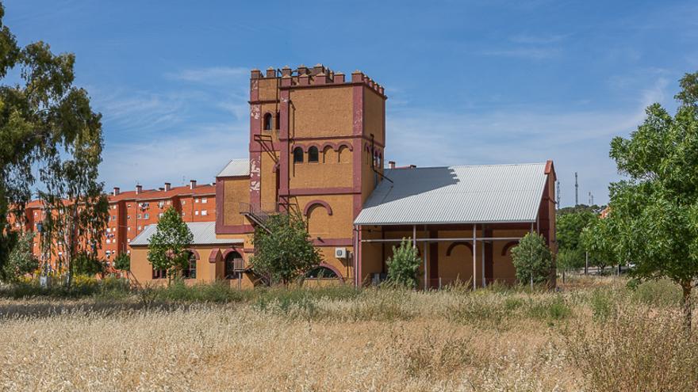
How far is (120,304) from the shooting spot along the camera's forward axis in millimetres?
24219

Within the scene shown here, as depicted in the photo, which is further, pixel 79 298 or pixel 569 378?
pixel 79 298

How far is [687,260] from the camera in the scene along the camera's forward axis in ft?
42.4

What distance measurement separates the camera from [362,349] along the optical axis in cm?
1144

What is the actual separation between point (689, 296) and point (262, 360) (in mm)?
7747

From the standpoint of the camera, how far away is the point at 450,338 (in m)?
12.0

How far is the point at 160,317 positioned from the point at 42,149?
40.7 ft

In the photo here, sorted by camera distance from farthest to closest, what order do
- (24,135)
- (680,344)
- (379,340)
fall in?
(24,135), (379,340), (680,344)

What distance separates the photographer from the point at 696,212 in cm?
1229

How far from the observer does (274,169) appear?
147 feet

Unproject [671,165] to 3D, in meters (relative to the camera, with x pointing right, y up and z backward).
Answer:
(5.36, 0.50, -13.25)

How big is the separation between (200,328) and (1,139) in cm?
1109

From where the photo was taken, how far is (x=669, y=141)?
1345 centimetres

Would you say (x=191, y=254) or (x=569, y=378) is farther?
(x=191, y=254)

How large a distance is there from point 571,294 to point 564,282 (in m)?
23.2

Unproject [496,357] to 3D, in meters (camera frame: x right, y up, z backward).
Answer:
(2.14, -2.34, -11.53)

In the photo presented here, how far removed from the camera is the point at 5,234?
26125 mm

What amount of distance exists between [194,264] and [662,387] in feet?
145

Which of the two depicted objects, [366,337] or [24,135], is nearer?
[366,337]

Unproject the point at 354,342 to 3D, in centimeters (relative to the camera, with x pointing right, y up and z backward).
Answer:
(9, -233, -1265)

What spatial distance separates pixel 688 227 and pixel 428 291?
13.9 meters

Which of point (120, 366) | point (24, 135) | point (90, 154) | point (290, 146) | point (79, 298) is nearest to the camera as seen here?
point (120, 366)

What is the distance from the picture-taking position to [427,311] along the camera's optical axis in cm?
1792
